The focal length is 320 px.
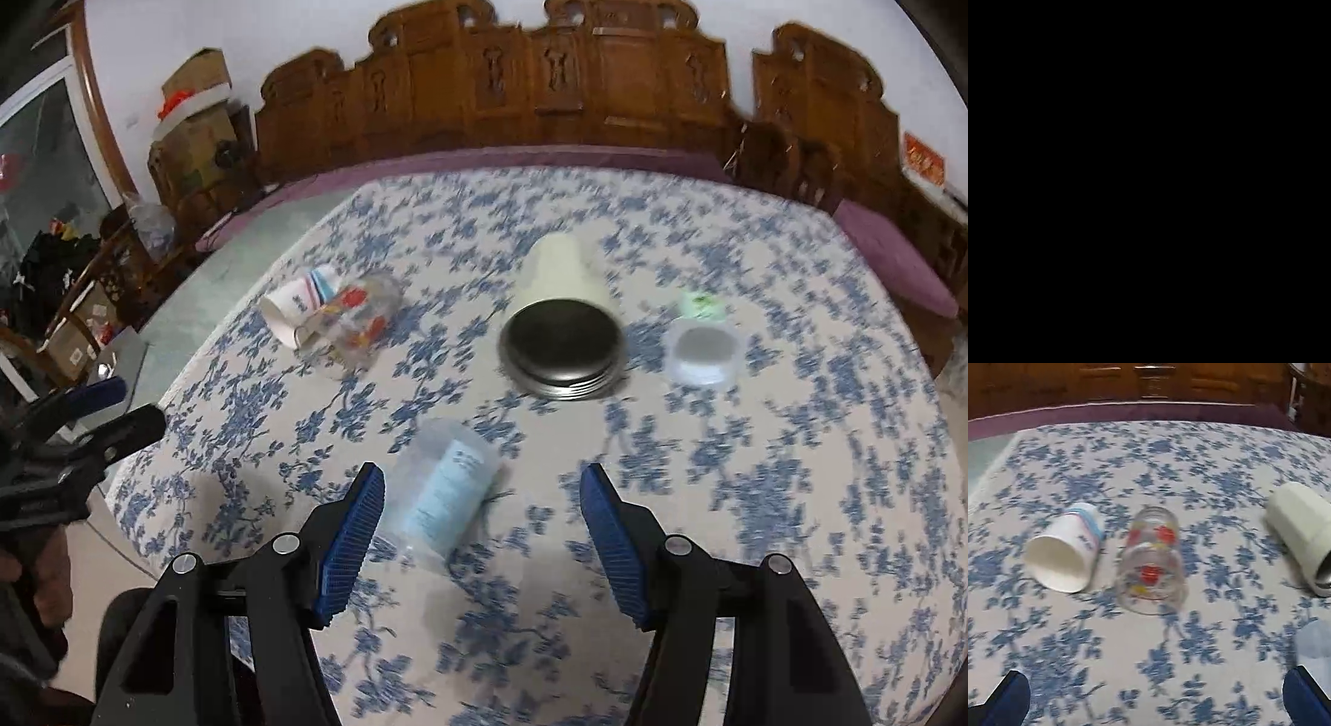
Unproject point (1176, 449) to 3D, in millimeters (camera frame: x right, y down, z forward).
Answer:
(49, -180, 580)

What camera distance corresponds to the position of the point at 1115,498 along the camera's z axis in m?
0.445

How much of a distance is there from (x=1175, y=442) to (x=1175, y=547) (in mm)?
378

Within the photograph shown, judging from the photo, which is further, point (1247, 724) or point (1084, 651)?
point (1084, 651)

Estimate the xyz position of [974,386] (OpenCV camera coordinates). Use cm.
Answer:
(-79.8, -75.7, 116.7)

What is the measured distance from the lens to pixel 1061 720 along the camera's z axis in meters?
0.217

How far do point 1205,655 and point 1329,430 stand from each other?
963 millimetres

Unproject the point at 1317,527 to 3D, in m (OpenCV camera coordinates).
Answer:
(0.173, -0.021, 0.294)

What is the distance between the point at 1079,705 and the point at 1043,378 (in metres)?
1.351

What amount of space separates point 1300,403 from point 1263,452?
0.693 meters

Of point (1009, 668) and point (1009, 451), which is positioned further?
point (1009, 451)

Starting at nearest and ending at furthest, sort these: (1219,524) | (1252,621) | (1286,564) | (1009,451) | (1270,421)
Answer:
1. (1252,621)
2. (1286,564)
3. (1219,524)
4. (1009,451)
5. (1270,421)

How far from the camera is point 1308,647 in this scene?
10.55 inches

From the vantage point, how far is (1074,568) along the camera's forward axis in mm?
303

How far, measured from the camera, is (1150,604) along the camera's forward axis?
30.7cm

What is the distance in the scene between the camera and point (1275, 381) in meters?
1.201

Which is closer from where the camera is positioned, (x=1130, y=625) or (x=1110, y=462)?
(x=1130, y=625)

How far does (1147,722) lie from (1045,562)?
0.594 ft

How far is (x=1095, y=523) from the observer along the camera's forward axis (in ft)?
1.126

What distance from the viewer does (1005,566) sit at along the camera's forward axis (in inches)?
13.62

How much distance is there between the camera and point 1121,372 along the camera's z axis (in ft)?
3.917

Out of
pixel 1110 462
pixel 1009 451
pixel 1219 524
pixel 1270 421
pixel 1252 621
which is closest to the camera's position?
pixel 1252 621

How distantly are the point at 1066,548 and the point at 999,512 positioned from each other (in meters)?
0.207
